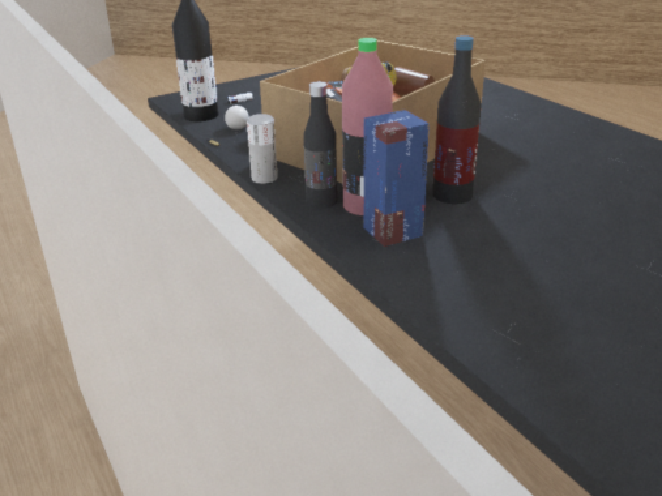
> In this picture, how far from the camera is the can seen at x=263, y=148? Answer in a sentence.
It's roughly 133 cm from the lens.
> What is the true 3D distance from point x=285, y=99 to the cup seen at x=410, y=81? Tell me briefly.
Best guess: 33 cm.
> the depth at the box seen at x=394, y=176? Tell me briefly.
Close to 110 cm.
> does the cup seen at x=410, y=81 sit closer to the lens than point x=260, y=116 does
Nope.
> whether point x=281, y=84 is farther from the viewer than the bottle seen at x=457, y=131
Yep.
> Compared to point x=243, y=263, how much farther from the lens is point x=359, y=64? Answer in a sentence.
Point x=359, y=64 sits 71 cm further back.
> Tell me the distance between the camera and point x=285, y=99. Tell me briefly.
Looks like 138 cm.
